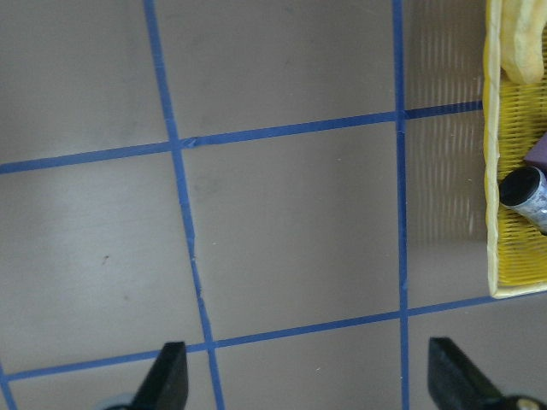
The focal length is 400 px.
The direct distance between the surface at (x=206, y=172) and the surface at (x=125, y=177) works out to 8.4 cm.
Along the camera's viewing axis, the surface at (x=125, y=177) is 41.4 cm out.
From the viewpoint of this photo, the surface at (x=394, y=66) is 40.9 cm away.
The surface at (x=325, y=229) is at a depth of 45.2 cm.
